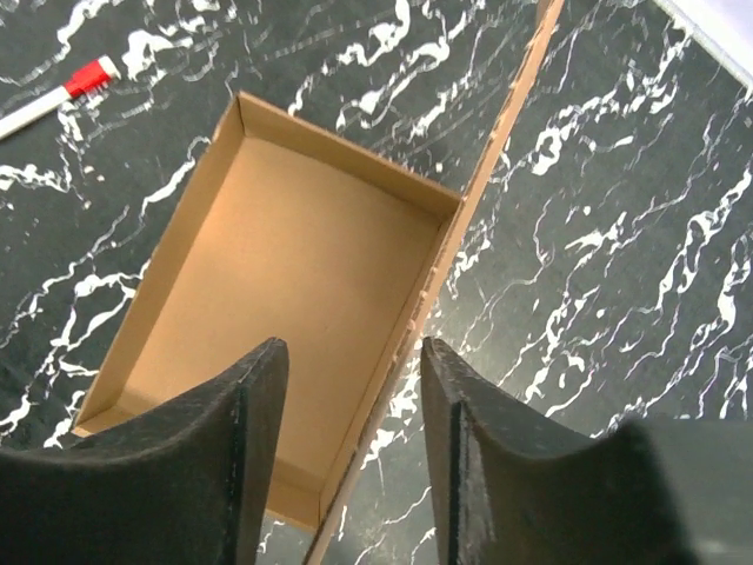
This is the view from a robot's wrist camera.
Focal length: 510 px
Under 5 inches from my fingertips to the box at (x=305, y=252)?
nope

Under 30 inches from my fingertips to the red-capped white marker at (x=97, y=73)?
yep

